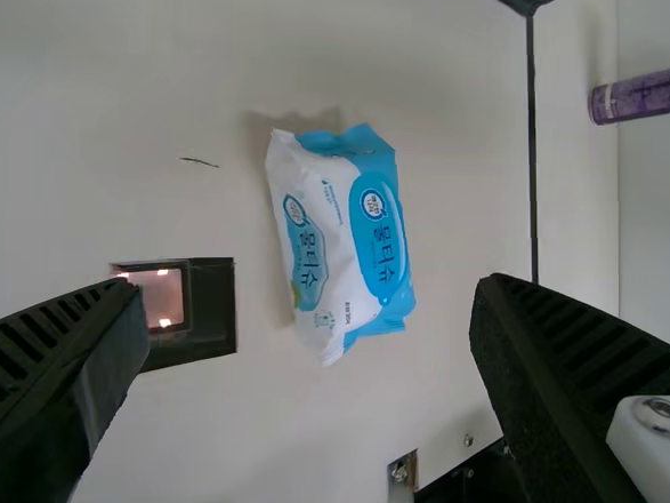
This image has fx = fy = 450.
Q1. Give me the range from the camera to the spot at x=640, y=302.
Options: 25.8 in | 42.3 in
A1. 25.8 in

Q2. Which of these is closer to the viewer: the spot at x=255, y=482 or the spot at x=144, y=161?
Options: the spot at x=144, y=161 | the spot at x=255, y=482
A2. the spot at x=144, y=161

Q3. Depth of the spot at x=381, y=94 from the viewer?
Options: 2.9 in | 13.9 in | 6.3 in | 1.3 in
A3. 13.9 in

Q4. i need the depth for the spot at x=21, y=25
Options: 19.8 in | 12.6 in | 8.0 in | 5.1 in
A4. 8.0 in

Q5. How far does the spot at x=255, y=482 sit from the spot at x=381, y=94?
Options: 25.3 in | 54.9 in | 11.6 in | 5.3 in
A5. 11.6 in

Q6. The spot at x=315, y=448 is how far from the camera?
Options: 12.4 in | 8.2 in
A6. 12.4 in

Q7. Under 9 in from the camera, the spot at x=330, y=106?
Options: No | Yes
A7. No

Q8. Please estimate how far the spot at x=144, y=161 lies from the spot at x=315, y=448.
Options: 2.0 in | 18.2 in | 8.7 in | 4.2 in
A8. 8.7 in

